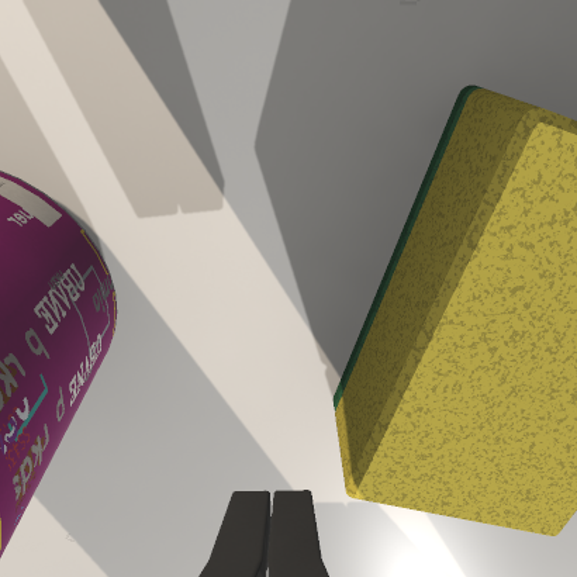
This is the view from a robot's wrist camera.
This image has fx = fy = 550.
sideways move needed to align with the sponge at pixel [536, 314], in centimetres?
right 5.5
From the jaws, how far left or right is the point at [390, 223], in centimetres?
right 3.0
How far forward must the end effector still travel before its fingertips come level with the point at [390, 223], in centimetres? Number only.
2.6
